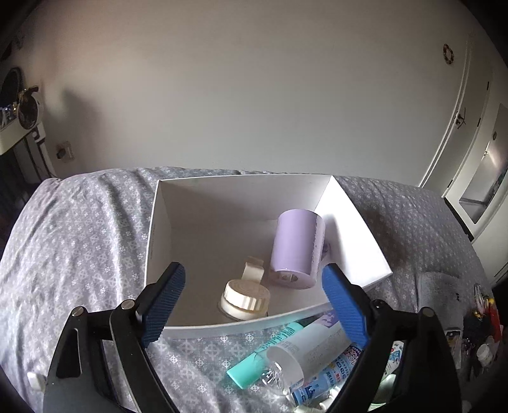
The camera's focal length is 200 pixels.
Query: Figure out the length of the lilac cylinder. (in millimeters) Roughly is fine.
Result: Around 122 mm
Query: Depth of the lilac cylinder from the viewer, in millimeters? Roughly is fine.
Result: Around 271 mm
Query: Which is closer to where the photo was taken from, the white box or the cream-lidded jar?
Result: The cream-lidded jar
